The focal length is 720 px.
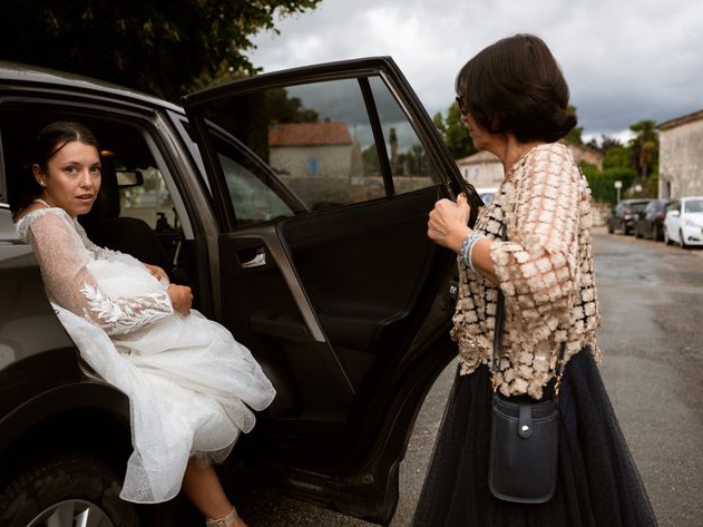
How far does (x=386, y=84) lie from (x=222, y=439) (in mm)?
1283

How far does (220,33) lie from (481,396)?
7.70 m

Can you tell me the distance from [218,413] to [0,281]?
0.79 meters

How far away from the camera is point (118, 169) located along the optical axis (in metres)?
3.93

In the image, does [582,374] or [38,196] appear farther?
[38,196]

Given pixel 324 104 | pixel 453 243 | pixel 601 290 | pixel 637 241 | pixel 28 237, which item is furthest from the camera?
pixel 637 241

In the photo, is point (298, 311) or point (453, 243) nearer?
point (453, 243)

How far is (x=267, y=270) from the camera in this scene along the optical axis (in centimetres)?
275

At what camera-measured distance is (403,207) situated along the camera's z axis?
2.66 meters

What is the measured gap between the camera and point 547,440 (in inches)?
68.8

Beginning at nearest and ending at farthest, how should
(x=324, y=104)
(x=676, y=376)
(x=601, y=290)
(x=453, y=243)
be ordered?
(x=453, y=243), (x=324, y=104), (x=676, y=376), (x=601, y=290)

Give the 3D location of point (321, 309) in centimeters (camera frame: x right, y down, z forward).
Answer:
(-11, 17, 273)

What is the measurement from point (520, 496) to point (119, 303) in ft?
4.39

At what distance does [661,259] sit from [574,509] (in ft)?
55.4

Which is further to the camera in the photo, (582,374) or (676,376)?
(676,376)

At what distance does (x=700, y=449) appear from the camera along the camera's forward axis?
4.24 metres

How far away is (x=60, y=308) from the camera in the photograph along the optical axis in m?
2.12

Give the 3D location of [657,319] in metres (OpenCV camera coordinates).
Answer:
(3.70, 0.67, 8.65)

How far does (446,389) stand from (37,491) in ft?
14.0

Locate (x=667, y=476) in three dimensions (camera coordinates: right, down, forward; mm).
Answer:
(1697, 1141, 3845)

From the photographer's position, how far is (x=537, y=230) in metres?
1.59

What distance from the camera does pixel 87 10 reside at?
6949 millimetres

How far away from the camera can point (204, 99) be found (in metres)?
2.63
